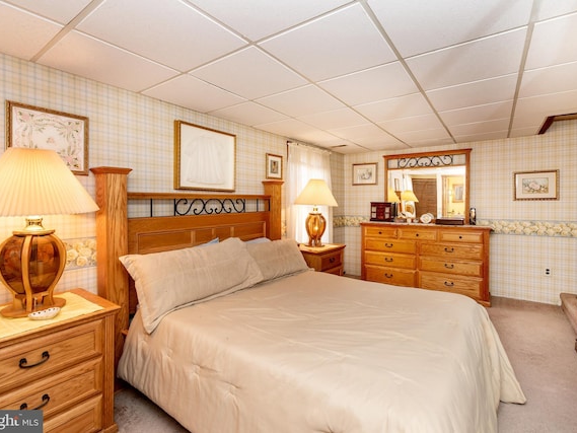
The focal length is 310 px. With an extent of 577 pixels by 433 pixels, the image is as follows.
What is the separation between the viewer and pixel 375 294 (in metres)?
2.31

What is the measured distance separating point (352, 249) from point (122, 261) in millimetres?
4067

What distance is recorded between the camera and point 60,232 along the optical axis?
211 centimetres

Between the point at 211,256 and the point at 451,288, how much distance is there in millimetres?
3310

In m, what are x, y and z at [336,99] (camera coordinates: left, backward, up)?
(-0.41, -2.62, 1.00)

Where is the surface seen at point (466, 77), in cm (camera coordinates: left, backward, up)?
(-126, -213, 98)

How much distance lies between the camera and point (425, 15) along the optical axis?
144cm

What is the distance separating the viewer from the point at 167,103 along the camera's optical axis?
273 centimetres

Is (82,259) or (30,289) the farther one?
(82,259)

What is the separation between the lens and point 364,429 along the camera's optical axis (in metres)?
1.08

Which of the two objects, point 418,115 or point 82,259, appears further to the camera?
point 418,115

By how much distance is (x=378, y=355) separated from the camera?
1387 mm

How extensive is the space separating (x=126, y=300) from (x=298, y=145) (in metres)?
2.80

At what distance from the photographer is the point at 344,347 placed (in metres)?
1.48

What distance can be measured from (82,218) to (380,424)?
7.36ft

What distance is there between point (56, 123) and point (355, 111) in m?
2.36

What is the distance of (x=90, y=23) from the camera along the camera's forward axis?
1.54m

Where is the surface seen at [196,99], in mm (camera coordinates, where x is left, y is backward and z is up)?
(783, -2649, 994)

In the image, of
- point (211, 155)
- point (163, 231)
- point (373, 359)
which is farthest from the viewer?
point (211, 155)

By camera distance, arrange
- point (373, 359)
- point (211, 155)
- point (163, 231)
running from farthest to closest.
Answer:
point (211, 155) > point (163, 231) > point (373, 359)

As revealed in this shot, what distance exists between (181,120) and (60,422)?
90.1 inches

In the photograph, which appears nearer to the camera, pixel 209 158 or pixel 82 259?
pixel 82 259

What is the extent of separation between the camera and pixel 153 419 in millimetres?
1948
